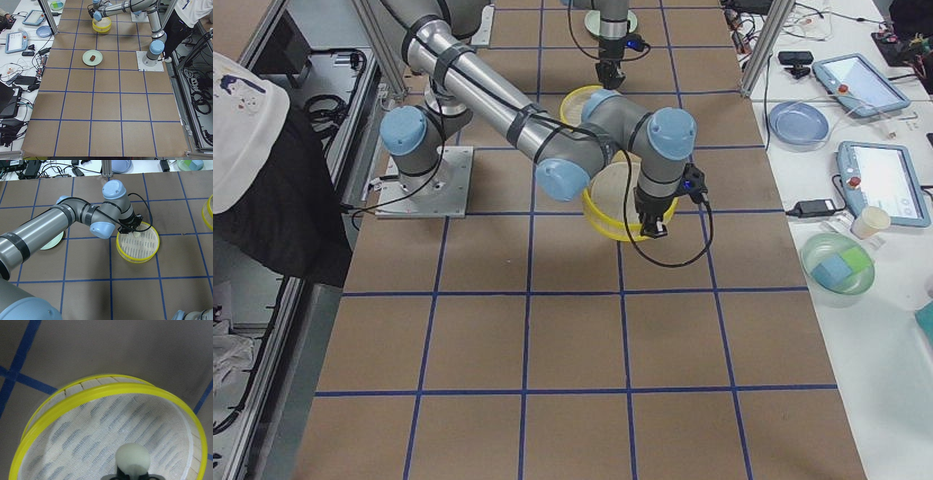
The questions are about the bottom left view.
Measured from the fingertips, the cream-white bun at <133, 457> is 2.8cm away.
